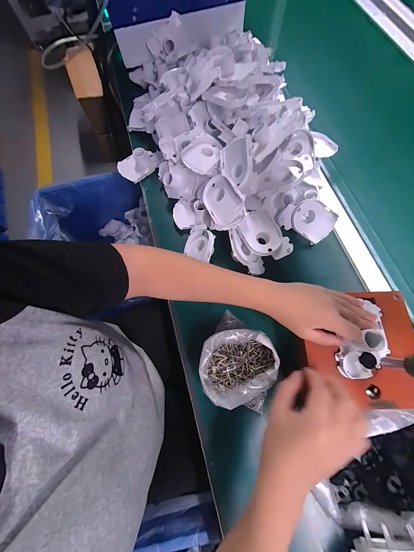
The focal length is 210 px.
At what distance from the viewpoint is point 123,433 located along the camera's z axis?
10.81 inches

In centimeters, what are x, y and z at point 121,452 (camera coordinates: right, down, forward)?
(-10.2, 21.0, 25.2)

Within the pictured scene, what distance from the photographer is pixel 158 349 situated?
530 millimetres

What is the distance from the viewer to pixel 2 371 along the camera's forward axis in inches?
7.11

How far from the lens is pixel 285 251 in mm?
363

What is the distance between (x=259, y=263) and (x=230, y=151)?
209 mm

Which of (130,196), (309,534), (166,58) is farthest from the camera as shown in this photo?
(130,196)

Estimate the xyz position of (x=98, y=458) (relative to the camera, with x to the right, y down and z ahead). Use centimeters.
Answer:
(-11.6, 19.7, 22.7)

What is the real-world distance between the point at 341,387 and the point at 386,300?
6.22 inches

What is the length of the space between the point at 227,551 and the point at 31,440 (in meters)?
0.23

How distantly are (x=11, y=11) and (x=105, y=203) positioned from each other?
1885mm

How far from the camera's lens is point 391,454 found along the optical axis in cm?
29.2

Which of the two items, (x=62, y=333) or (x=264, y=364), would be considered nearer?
(x=62, y=333)

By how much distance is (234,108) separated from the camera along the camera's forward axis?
16.00 inches

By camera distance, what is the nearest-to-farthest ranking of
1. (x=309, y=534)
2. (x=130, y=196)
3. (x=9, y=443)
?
(x=9, y=443) < (x=309, y=534) < (x=130, y=196)

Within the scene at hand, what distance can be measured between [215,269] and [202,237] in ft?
0.34

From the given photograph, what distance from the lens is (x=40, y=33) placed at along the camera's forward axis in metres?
1.45

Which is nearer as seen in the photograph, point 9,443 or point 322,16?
point 9,443

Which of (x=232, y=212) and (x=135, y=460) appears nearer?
(x=135, y=460)

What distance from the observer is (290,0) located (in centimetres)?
89.2

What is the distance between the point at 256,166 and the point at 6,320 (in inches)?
14.97

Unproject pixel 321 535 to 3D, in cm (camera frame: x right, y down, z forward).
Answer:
(15.2, 34.6, 28.1)

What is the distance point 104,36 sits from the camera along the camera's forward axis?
21.57 inches
